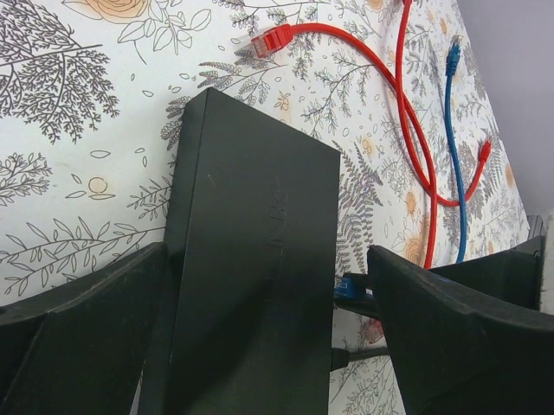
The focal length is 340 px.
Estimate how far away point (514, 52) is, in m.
0.513
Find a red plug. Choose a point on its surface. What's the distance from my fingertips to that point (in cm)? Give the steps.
Where the fingertips would meet: at (267, 251), depth ≈ 14.9 cm
Red plug: at (270, 42), depth ≈ 20.8 cm
Forward = object depth - fingertip depth = 20.8 - 14.9 = 5.9 cm
Right of the fingertips ≈ 0.2 cm
Down from the fingertips ≈ -12.2 cm
Straight-line distance = sqrt(forward^2 + right^2 + down^2) = sqrt(5.9^2 + 0.2^2 + (-12.2)^2) = 13.6 cm
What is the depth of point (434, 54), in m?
0.410
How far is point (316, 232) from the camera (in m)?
0.196
